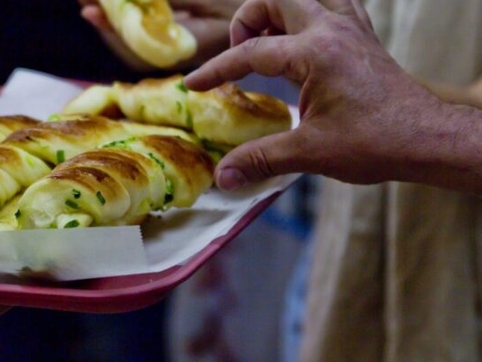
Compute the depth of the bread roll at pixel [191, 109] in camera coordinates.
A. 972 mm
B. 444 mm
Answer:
A.
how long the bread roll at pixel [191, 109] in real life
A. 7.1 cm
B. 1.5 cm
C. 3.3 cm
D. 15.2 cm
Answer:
D.
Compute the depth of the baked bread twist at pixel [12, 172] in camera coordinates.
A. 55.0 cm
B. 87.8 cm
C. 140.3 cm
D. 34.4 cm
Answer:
B.
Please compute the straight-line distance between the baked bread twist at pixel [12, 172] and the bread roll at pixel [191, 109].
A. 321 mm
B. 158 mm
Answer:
B.
